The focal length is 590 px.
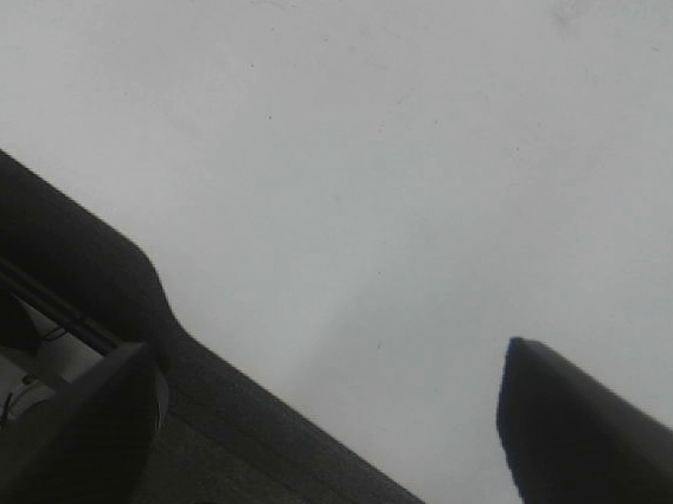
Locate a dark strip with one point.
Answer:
[70,277]

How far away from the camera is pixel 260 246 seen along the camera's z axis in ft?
1.14

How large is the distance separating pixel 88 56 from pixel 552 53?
0.28 metres

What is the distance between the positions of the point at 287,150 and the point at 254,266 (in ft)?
0.23

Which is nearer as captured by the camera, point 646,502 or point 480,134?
point 646,502

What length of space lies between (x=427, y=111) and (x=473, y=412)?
0.605 feet

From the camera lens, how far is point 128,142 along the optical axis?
1.107 ft

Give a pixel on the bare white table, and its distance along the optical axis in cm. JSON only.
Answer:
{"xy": [401, 147], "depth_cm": 36.0}

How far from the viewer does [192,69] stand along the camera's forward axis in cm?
34.3

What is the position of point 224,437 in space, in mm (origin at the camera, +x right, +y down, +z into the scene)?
(-213, 352, 1142)

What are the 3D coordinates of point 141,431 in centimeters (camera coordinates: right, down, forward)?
(-3.6, 3.3, 11.0)

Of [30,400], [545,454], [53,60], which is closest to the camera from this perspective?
[545,454]

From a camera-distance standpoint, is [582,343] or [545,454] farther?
[582,343]

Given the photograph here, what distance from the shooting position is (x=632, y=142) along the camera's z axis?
0.38m

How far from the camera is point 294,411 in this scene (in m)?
0.35

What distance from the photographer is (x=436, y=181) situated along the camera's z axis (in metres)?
0.36

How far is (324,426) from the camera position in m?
0.35

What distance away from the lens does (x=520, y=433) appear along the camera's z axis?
0.372 feet

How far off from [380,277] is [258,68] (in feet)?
0.47
